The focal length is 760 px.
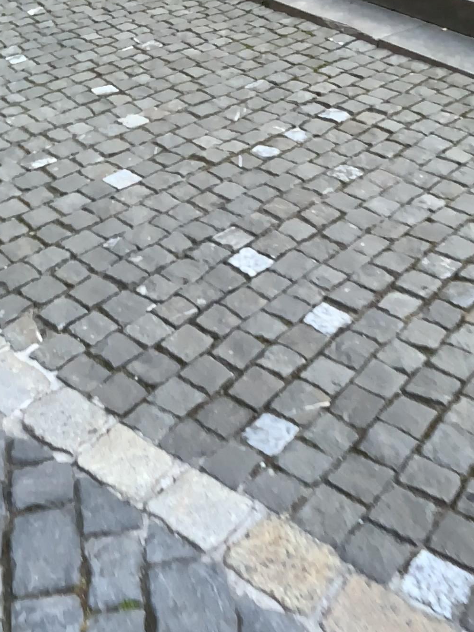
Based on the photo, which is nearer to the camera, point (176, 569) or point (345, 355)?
point (176, 569)

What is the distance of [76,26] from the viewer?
3951mm

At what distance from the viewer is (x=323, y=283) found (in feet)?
6.97

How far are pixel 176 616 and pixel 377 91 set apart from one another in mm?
2384

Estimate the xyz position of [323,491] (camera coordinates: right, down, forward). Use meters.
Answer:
(0.18, 0.36, 1.58)

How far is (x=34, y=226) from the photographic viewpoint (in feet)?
7.93

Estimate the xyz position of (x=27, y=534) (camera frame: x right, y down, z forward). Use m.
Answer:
(-0.42, 0.44, 1.52)

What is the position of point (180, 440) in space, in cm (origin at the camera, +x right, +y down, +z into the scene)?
(-13, 28, 170)

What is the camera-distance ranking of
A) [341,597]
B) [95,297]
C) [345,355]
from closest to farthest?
[341,597] → [345,355] → [95,297]

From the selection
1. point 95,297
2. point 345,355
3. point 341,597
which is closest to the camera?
point 341,597

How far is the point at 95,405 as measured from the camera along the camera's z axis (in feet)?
5.88

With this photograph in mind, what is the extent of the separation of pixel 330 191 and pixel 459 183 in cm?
42

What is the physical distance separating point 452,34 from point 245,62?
940 mm

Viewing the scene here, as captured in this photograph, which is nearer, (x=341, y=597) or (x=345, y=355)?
(x=341, y=597)

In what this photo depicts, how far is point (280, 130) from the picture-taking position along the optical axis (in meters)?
2.88

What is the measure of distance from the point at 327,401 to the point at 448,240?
30.1 inches

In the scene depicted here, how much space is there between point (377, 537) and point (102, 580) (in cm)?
54

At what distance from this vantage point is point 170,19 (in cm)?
398

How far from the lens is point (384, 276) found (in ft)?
7.02

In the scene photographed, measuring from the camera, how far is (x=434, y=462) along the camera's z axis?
1628 millimetres

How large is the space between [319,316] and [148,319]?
1.49 feet

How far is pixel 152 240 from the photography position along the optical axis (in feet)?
7.59
